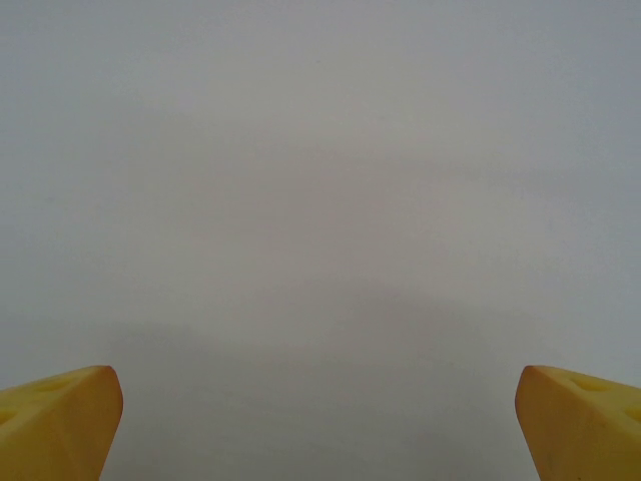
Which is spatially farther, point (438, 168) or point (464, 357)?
point (438, 168)

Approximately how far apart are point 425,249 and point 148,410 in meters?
0.11

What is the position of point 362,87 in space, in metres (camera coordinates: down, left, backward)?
(-0.082, -0.024, -0.210)

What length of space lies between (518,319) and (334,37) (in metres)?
0.19

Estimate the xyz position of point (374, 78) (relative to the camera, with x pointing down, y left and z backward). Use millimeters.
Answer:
(-89, -31, -214)

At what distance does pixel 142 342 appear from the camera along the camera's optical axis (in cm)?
12.9

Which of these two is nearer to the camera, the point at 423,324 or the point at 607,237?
the point at 423,324

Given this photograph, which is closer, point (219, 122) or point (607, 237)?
point (607, 237)

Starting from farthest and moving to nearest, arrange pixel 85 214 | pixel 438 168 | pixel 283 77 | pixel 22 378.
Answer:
pixel 283 77 → pixel 438 168 → pixel 85 214 → pixel 22 378

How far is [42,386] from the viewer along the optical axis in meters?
0.08

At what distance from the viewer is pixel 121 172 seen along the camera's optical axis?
17.0cm

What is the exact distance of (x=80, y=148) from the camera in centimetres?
17.7

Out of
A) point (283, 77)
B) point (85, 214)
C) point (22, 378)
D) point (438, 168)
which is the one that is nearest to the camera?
point (22, 378)

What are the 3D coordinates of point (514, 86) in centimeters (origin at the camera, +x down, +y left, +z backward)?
(-8.5, -11.0, -21.6)

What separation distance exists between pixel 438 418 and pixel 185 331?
0.282 feet

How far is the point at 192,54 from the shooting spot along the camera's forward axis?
0.725 feet

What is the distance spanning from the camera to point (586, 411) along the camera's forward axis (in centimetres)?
7.5

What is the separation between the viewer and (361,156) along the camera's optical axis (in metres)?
0.18

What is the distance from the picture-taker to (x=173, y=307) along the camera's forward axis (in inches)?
5.38

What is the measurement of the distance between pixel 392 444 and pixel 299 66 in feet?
0.62

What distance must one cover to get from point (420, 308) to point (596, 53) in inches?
8.53

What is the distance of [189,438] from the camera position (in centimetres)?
11.4

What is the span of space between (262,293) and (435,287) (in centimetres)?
6.3
